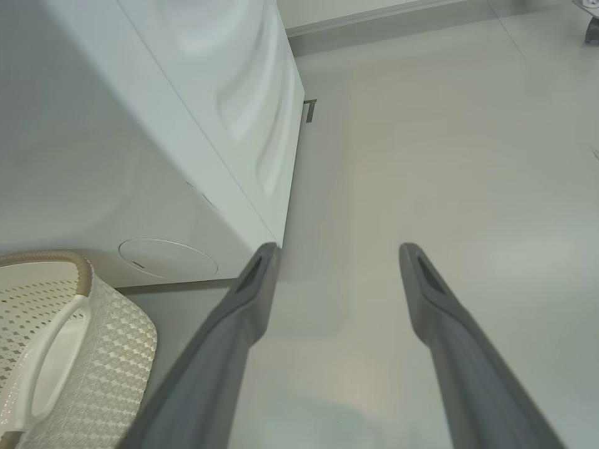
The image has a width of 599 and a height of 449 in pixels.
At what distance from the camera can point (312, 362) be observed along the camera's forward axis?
0.361m

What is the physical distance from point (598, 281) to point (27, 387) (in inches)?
22.51

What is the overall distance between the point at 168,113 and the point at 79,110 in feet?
0.190

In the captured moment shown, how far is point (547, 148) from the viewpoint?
45.7cm

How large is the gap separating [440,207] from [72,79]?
0.433 meters

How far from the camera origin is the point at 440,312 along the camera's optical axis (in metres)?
0.078

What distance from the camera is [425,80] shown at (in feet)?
2.248

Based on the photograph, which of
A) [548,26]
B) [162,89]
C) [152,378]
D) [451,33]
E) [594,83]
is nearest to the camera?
[162,89]

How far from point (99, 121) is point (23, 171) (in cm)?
10.8

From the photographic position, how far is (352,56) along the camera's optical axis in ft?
2.861

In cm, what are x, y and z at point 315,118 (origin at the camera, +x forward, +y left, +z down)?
(71.6, -3.7, -24.1)

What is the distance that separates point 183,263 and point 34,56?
0.253 meters

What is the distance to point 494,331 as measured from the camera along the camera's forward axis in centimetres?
31.8

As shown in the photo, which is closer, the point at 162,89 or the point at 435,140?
the point at 162,89

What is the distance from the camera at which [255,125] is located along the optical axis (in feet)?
1.378

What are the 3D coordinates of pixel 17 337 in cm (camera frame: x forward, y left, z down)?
(49.1, 44.3, 17.8)

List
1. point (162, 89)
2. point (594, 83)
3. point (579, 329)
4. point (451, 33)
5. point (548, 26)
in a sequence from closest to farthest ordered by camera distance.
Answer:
point (162, 89), point (579, 329), point (594, 83), point (548, 26), point (451, 33)

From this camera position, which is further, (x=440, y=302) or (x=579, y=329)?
(x=579, y=329)

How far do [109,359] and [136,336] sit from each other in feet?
0.161

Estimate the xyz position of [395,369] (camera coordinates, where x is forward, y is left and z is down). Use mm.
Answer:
(326, -108, 164)

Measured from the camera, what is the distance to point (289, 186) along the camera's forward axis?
21.37 inches

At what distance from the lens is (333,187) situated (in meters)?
0.549

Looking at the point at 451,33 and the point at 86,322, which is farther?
the point at 451,33
